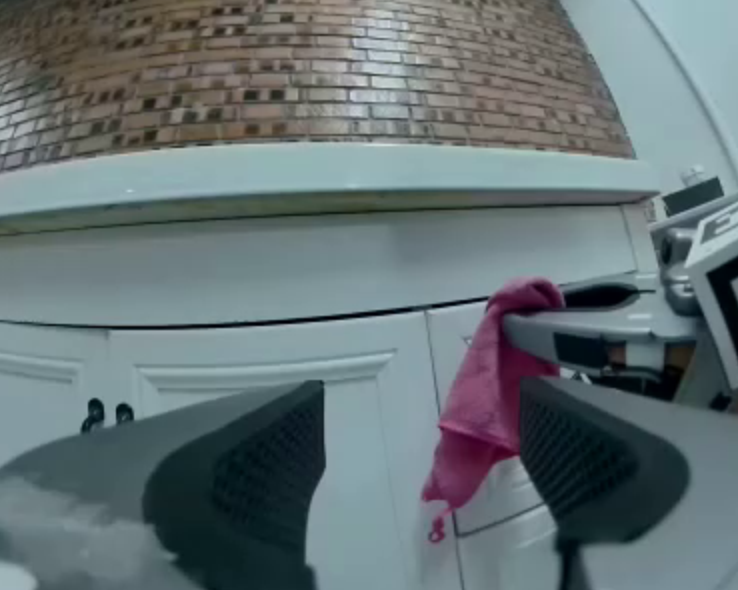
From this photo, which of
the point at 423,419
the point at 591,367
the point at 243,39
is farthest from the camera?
the point at 243,39

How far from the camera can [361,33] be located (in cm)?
81.5

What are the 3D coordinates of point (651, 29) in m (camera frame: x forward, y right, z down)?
(0.601, 1.168, -1.052)

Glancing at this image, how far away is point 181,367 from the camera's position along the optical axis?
24.9 centimetres

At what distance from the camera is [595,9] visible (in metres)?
0.807

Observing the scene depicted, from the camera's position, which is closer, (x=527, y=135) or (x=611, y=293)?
(x=611, y=293)

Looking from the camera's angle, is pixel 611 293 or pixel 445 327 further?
pixel 445 327

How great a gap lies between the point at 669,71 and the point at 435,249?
139.3 centimetres

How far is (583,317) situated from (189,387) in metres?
0.298

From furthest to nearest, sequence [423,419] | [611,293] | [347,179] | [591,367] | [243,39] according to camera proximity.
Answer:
[243,39], [423,419], [347,179], [611,293], [591,367]

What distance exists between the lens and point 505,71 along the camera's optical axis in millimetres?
866

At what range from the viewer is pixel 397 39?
0.828 meters

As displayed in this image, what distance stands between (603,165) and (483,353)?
0.276 metres

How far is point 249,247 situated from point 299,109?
0.726 m

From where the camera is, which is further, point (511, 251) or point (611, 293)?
point (511, 251)

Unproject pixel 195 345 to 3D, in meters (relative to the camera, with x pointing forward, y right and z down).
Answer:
(0.252, -0.148, 0.047)

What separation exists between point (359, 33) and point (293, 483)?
121.1 cm

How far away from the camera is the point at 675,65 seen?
577 millimetres

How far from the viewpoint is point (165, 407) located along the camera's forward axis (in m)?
0.247

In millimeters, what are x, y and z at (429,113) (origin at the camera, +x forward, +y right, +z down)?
(815, 179, -566)

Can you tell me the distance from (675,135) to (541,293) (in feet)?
4.220

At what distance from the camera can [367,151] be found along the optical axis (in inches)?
9.30

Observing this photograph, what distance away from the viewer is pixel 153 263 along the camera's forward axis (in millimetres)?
252
